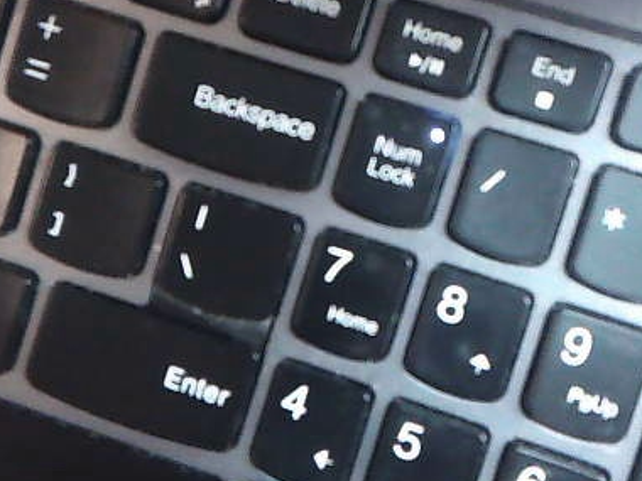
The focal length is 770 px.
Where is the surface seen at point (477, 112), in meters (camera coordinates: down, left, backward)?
(-0.017, -0.020, -0.100)

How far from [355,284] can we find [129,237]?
32mm

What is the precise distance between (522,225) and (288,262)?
31mm

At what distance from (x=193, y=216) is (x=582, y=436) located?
0.058 m

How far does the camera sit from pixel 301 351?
105 millimetres

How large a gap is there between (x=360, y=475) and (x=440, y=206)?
3.7 centimetres

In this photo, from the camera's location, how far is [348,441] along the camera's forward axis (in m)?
0.105

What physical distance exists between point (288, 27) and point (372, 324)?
41mm

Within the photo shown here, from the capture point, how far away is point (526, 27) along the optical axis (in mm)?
98

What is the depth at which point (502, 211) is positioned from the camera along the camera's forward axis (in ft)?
0.328

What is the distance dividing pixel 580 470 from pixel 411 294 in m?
0.031

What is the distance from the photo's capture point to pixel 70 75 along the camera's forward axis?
0.105 metres

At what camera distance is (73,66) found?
0.105 meters

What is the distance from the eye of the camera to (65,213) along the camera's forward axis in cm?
10.7

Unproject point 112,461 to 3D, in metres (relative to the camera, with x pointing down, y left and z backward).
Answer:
(0.031, 0.029, -0.109)

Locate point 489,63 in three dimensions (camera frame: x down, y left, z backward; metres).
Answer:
(-0.023, -0.022, -0.099)

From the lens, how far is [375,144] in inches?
3.98

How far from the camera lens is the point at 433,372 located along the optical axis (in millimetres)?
103
